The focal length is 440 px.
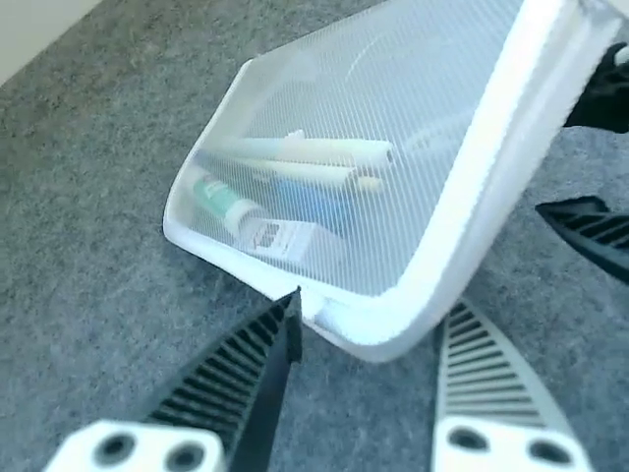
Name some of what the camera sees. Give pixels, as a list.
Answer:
- stationery (296, 157)

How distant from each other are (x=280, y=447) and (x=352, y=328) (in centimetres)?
10.9

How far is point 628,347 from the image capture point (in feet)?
0.61

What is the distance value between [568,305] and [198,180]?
20.3 centimetres

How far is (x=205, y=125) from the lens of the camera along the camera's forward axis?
29.4 centimetres

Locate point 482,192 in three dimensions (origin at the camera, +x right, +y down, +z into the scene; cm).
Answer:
(4.1, -1.1, 10.8)

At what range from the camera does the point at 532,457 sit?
7.7 centimetres

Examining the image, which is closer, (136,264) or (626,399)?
(626,399)

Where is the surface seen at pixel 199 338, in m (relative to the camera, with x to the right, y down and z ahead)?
(-0.061, 0.054, 0.234)

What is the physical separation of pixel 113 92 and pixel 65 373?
0.20 metres

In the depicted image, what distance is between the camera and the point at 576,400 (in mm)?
185

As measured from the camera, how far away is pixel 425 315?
10.9 cm

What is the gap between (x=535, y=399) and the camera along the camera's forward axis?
87 mm

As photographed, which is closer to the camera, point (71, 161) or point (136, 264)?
point (136, 264)

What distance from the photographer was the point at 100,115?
1.074ft

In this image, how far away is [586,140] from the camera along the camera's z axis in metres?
0.22

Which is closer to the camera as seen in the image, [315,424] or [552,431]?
[552,431]

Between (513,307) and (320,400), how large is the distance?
0.320ft
